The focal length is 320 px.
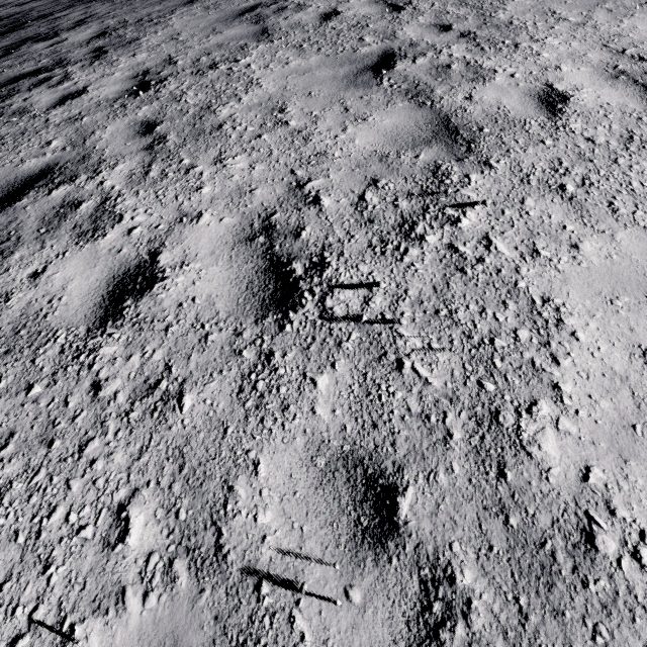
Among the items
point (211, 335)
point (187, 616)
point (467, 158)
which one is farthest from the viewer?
point (467, 158)

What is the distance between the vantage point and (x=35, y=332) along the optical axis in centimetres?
204

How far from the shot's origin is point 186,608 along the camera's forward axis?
1.26m

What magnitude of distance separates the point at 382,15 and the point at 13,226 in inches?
225

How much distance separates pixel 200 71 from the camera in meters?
4.35

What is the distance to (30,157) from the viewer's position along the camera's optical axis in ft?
11.1

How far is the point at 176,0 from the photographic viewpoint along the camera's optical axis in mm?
7773

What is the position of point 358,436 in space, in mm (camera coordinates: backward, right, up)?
(-1564, 169, -545)

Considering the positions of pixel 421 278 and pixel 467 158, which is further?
pixel 467 158

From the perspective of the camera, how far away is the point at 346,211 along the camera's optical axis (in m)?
2.46

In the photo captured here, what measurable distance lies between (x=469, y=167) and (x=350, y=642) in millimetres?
3050

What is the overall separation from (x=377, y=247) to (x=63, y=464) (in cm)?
215

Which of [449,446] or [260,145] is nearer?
[449,446]

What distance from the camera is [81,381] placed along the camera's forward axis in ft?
6.01

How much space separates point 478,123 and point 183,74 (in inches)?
154

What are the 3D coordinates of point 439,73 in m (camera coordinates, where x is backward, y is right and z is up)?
(-3.62, 1.29, 2.80)

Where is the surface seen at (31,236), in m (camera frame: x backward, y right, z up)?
(-2.57, -2.32, 0.70)

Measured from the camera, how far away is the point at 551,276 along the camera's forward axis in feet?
6.53

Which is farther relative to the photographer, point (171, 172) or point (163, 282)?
point (171, 172)

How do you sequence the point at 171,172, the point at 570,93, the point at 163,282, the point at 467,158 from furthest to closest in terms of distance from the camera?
the point at 570,93, the point at 171,172, the point at 467,158, the point at 163,282

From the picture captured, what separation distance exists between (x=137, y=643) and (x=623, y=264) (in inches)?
122

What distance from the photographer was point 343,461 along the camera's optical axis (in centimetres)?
151

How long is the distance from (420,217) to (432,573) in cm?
209
